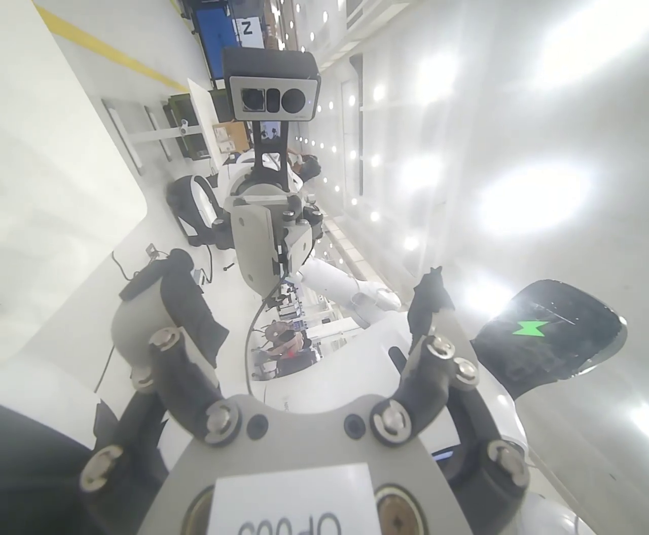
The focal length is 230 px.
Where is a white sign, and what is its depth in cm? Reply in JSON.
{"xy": [332, 500], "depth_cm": 4.7}
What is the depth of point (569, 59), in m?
2.633
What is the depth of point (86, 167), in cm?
41.6
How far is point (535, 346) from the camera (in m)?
0.436
